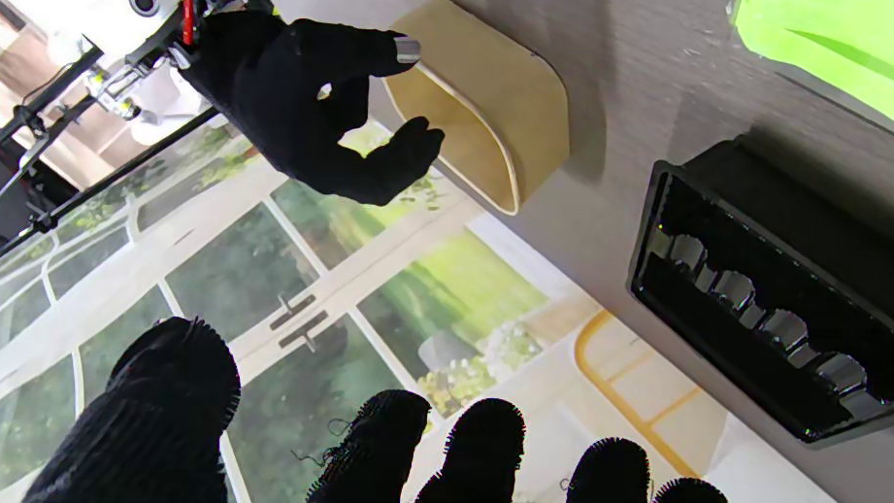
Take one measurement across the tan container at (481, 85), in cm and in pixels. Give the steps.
Physical span ≈ 15.7 cm
Edge pixels: (396, 21), (555, 168)
Apparent span = √((555 − 396)² + (168 − 21)²) = 217 px
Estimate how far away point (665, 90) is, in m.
0.268
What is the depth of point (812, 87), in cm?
17.5
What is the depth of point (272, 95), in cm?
27.6
